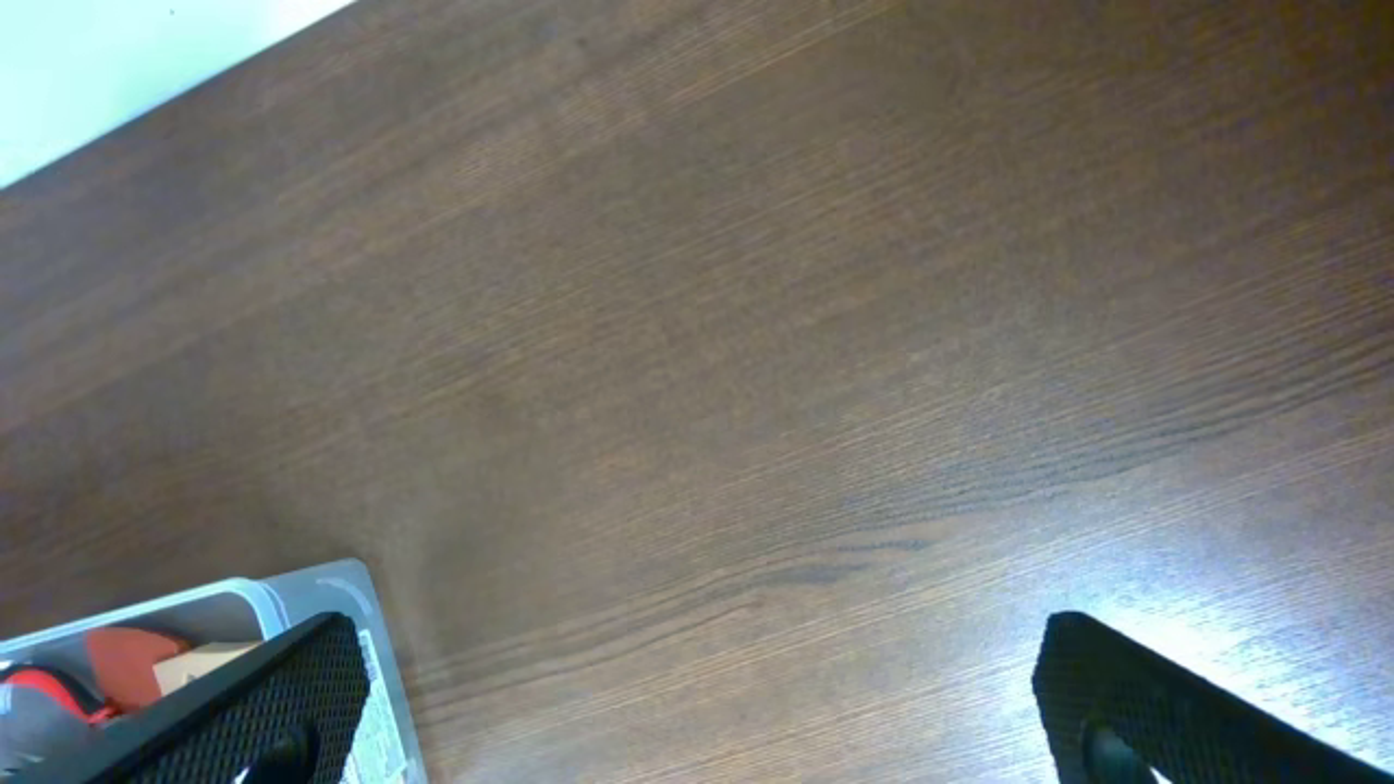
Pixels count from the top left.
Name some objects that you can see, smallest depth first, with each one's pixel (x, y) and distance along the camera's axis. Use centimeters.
gray plastic bin: [238, 608]; 43.8 cm
red object: [123, 660]; 44.5 cm
red object: [57, 687]; 45.2 cm

